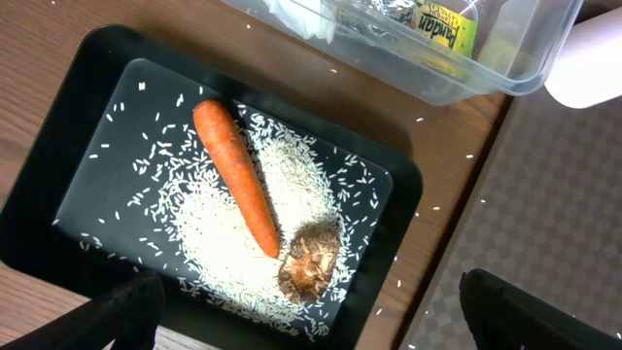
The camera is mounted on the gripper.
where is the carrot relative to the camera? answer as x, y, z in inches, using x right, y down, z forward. [-2.9, -1.5, 9.4]
